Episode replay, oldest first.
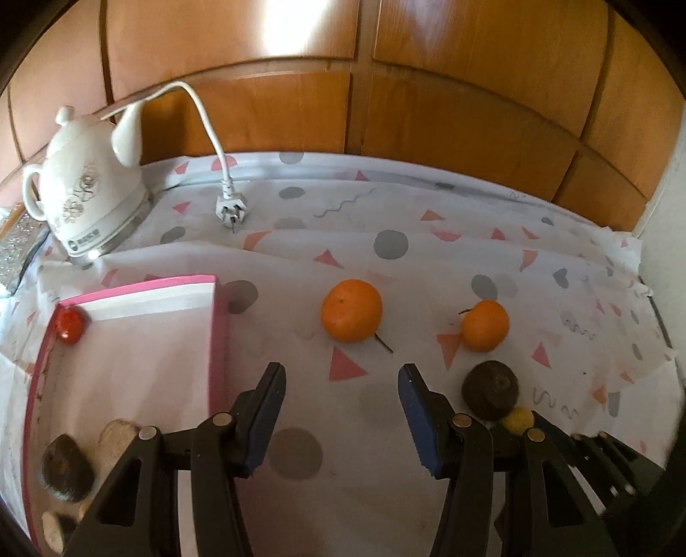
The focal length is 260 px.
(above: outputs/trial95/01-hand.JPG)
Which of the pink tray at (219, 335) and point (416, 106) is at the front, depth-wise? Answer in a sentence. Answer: Of the pink tray at (219, 335) and point (416, 106), nearest the camera position is the pink tray at (219, 335).
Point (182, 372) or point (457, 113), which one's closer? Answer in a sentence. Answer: Looking at point (457, 113) and point (182, 372), the camera sits closer to point (182, 372).
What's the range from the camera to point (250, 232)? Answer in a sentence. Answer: Point (250, 232) is at a depth of 23.5 cm.
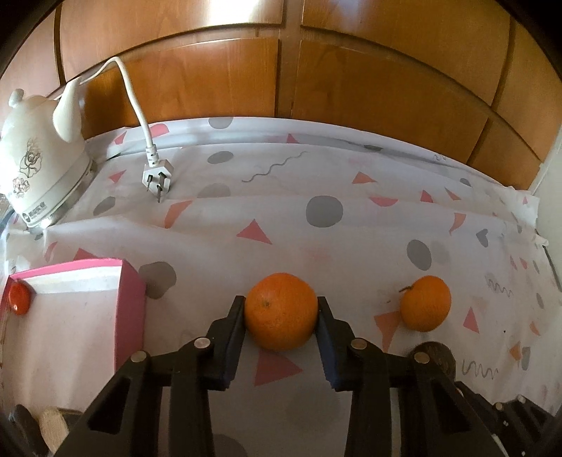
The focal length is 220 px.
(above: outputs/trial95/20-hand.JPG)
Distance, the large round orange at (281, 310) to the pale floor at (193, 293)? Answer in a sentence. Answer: The distance of the large round orange at (281, 310) from the pale floor at (193, 293) is about 6.1 cm.
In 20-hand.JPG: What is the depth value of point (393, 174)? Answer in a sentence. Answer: The camera is separated from point (393, 174) by 23.2 cm.
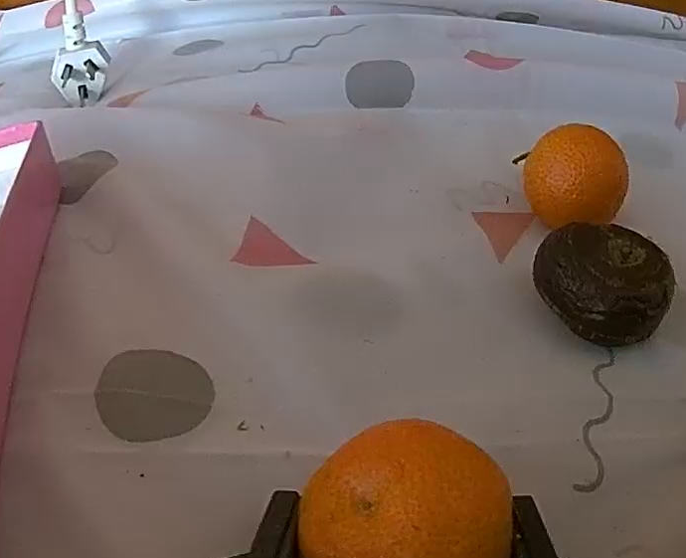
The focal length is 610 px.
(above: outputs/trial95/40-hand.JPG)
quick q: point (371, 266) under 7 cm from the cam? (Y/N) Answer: N
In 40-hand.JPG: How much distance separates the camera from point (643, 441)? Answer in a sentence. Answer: Point (643, 441) sits 13.5 cm from the camera.
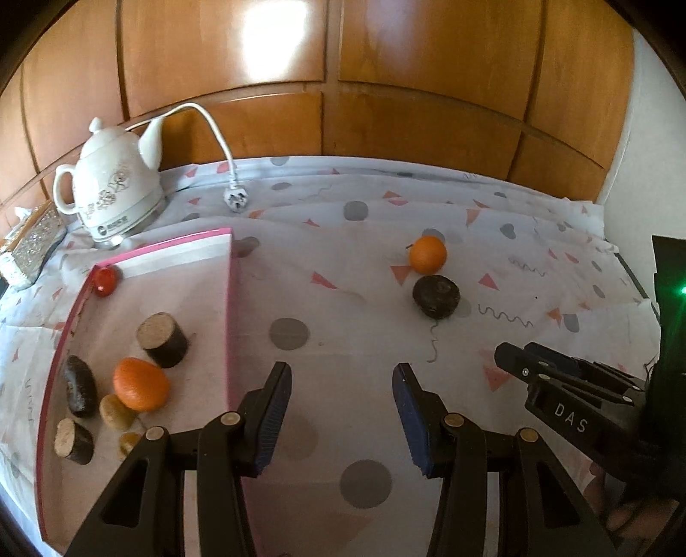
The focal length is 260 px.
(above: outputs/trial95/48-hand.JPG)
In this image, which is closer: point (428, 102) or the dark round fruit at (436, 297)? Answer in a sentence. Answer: Depth-wise, of point (428, 102) and the dark round fruit at (436, 297), the nearer is the dark round fruit at (436, 297).
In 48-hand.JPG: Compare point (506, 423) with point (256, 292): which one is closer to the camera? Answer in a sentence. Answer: When point (506, 423) and point (256, 292) are compared by distance to the camera, the closer is point (506, 423).
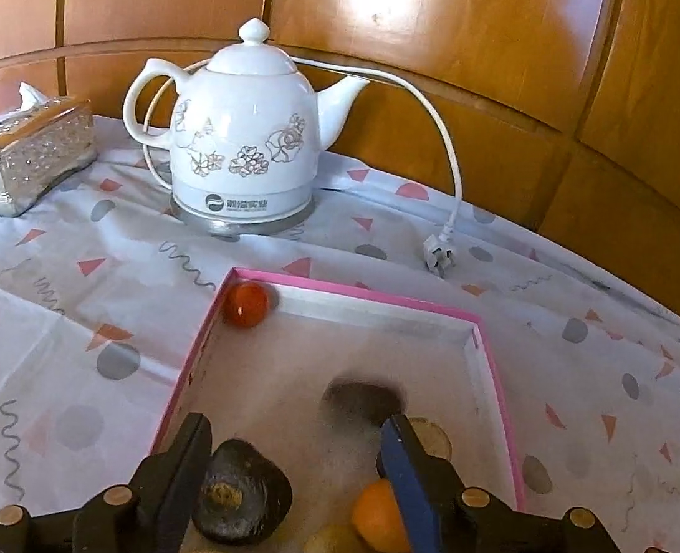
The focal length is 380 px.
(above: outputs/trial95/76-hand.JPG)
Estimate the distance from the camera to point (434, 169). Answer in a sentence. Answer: The distance between the lens and point (434, 169) is 45.1 cm.
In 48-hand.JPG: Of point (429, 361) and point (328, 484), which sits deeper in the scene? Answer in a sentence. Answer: Checking point (429, 361) against point (328, 484), the farther from the camera turns out to be point (429, 361).
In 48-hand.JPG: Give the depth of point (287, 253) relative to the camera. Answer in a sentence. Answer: Point (287, 253) is at a depth of 25.1 cm.
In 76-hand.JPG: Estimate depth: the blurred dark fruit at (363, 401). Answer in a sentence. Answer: Measured from the camera, the blurred dark fruit at (363, 401) is 22.4 cm away.
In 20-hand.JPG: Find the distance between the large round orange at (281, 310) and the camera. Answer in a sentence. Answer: The depth at the large round orange at (281, 310) is 9.4 cm.
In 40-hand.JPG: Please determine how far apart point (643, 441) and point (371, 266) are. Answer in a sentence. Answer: The distance separating point (643, 441) and point (371, 266) is roughly 9.3 cm.
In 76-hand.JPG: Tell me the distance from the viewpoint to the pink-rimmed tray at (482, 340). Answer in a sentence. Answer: The camera sees the pink-rimmed tray at (482, 340) at a depth of 25.3 cm.
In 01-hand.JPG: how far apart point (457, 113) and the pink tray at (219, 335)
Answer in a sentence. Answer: distance from point (457, 113) to the pink tray at (219, 335) is roughly 36.8 cm
